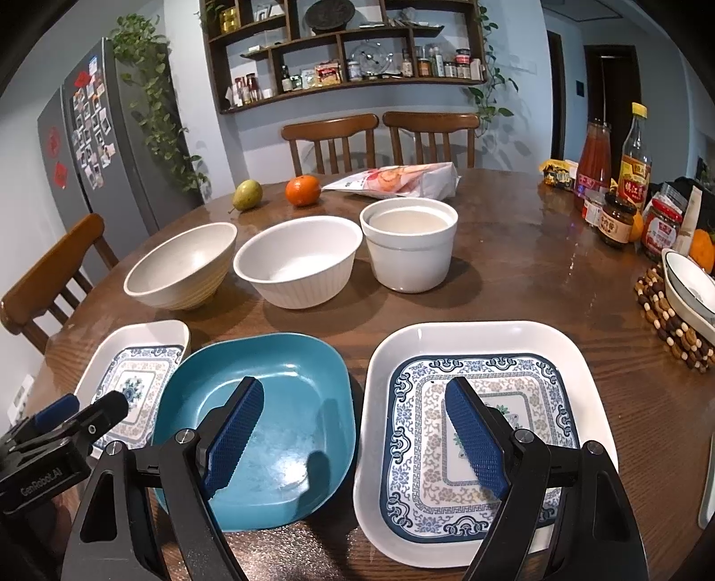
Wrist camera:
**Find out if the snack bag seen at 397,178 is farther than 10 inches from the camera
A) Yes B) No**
A)

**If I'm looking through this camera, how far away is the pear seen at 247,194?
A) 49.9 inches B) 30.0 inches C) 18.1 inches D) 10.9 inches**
C)

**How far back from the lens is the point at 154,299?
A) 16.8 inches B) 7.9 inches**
B)

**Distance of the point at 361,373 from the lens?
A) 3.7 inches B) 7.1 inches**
B)

